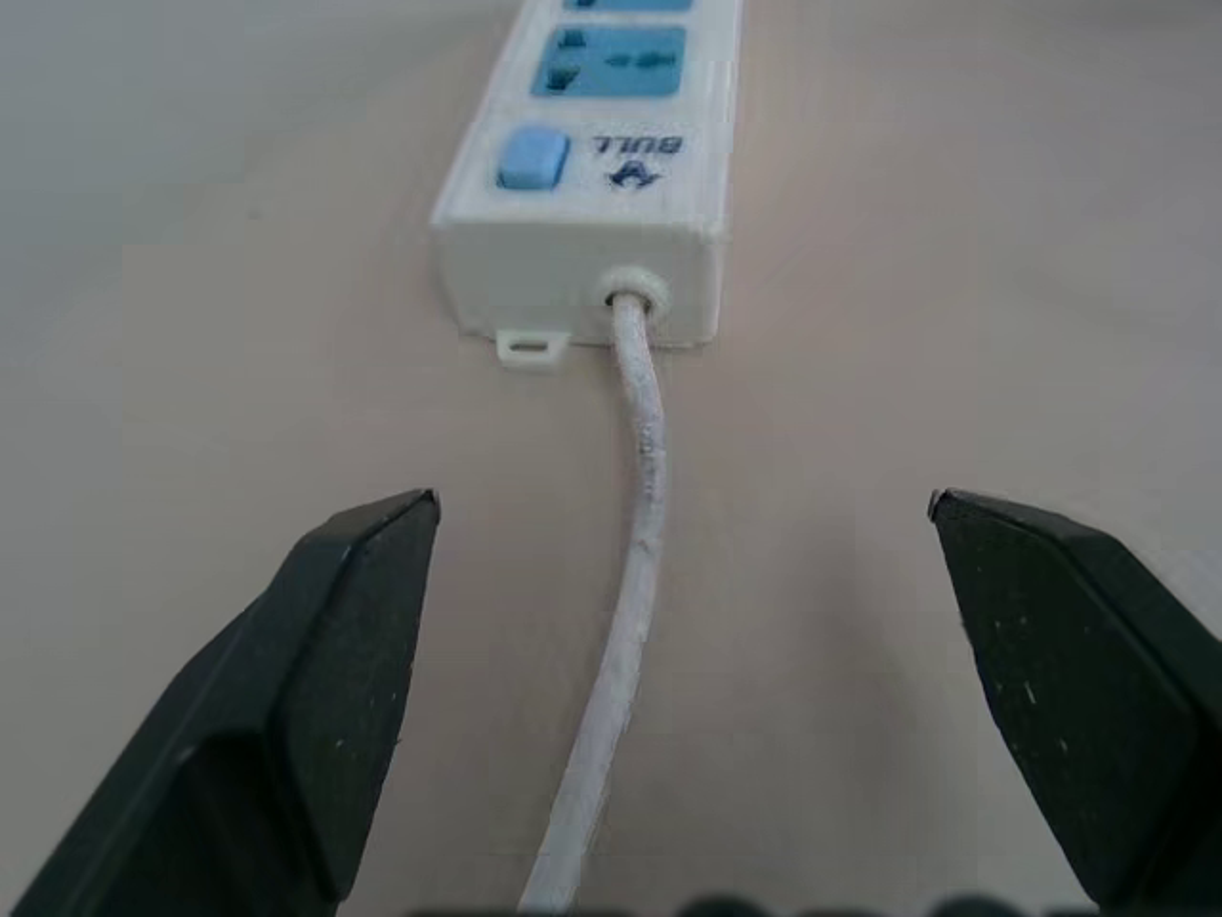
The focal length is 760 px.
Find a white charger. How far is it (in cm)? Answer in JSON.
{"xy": [587, 186], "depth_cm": 14.0}
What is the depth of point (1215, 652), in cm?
6.2
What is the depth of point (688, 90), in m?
0.157
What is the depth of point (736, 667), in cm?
11.1
